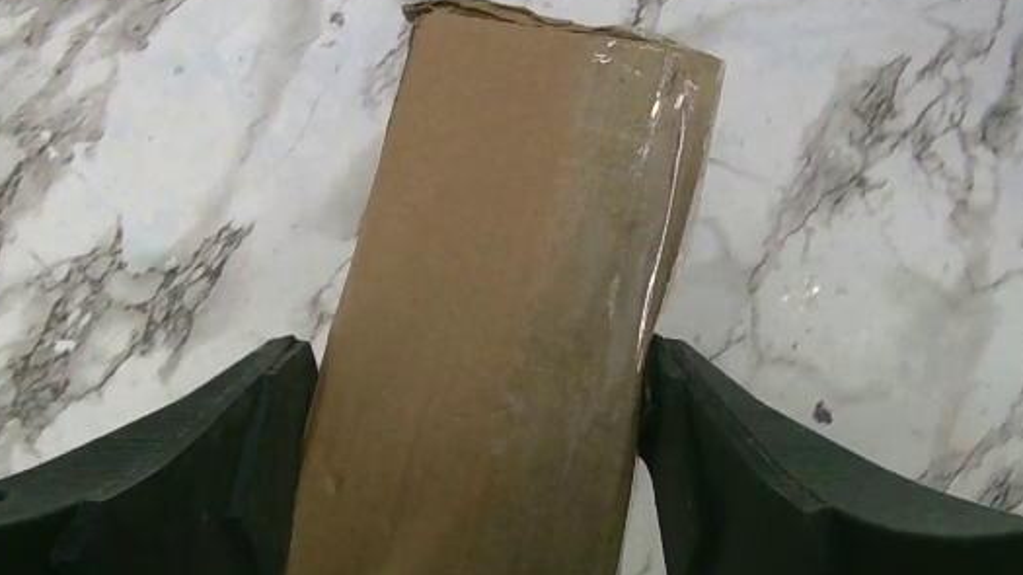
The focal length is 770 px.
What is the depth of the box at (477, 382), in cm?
14.0
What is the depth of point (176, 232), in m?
0.330
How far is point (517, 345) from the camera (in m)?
0.137
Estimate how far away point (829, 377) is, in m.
0.323
